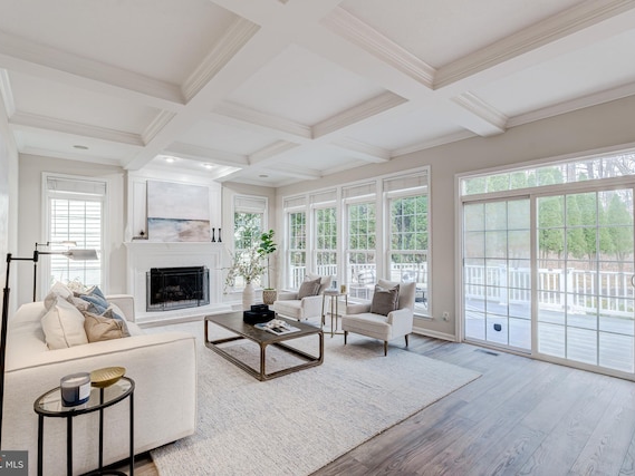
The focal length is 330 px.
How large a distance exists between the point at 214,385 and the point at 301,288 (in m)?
2.51

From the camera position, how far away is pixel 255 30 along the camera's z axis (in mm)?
2188

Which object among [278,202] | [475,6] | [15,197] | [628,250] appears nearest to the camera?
[475,6]

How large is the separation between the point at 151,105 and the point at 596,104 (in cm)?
440

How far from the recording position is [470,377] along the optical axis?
333 centimetres

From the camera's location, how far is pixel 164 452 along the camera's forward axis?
2.07 metres

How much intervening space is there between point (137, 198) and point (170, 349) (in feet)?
14.9

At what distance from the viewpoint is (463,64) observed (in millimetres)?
2737

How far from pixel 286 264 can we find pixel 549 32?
19.8ft

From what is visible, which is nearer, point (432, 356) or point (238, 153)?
point (432, 356)

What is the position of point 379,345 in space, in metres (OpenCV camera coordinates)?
(0.80, 1.38, 4.32)

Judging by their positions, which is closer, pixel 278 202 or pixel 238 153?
pixel 238 153

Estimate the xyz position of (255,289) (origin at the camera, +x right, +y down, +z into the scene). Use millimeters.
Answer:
(-1369, 1120, 7240)

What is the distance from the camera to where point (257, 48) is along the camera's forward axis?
2303 millimetres

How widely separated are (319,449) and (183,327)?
3760 mm

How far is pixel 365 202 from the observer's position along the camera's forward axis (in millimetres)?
5847

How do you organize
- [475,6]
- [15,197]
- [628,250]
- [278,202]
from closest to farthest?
[475,6], [628,250], [15,197], [278,202]

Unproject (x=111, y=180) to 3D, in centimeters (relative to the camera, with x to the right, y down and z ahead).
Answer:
(-347, -97, 551)

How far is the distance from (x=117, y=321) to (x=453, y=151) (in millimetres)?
4316

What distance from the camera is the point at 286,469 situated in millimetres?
1951

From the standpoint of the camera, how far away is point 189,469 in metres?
1.92

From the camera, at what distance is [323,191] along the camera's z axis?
651cm

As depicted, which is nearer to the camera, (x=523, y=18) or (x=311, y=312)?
(x=523, y=18)
